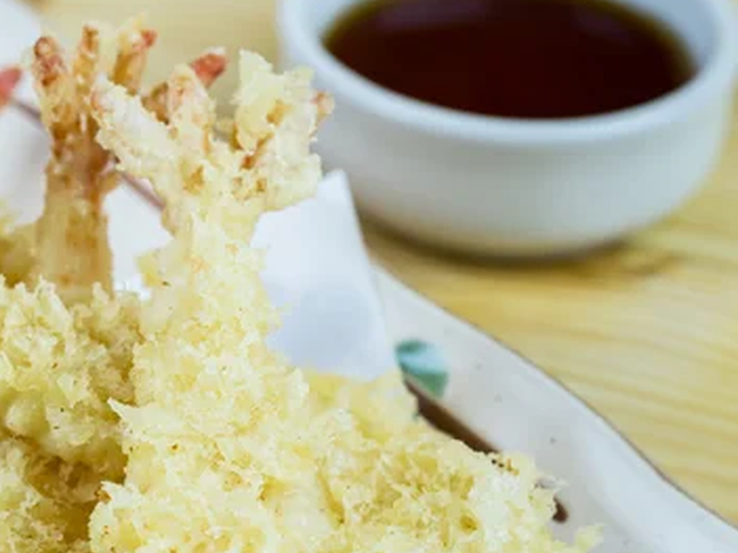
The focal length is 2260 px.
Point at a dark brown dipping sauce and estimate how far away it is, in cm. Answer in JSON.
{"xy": [509, 47], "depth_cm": 43.4}
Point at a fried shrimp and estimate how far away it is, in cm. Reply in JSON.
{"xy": [192, 551], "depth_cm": 28.5}
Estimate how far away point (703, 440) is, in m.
0.38
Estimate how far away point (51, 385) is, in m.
0.30
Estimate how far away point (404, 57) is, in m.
0.43
